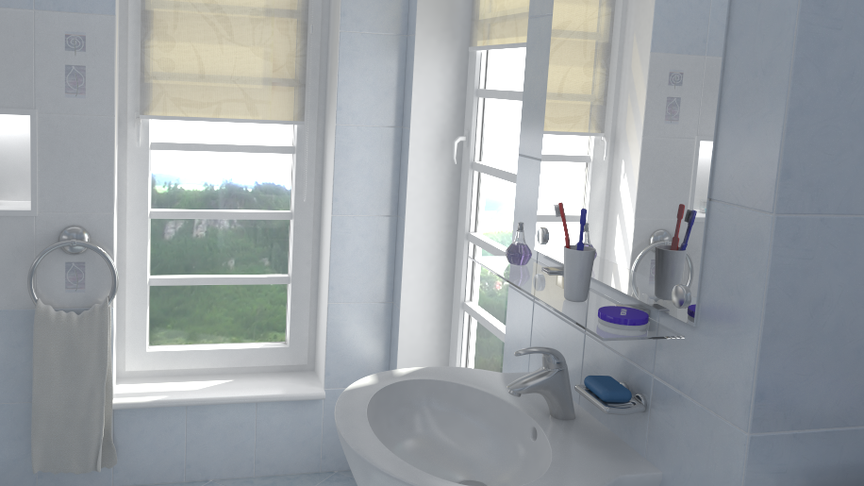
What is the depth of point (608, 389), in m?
1.527
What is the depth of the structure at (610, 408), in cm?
154.5
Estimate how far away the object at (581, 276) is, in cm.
155.9
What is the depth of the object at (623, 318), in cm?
142.0
